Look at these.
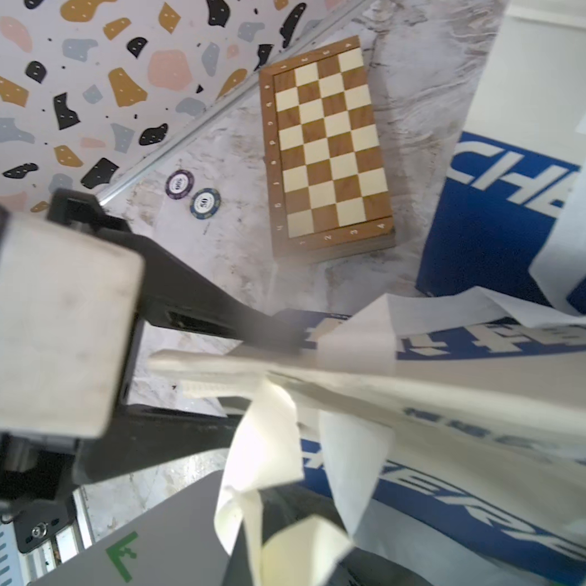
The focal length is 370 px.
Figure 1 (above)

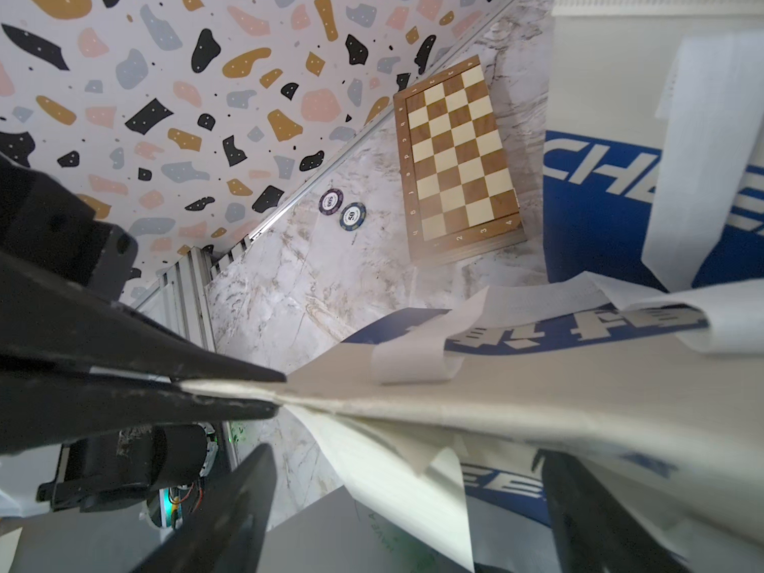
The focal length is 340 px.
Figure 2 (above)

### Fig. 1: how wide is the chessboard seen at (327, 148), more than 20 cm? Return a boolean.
False

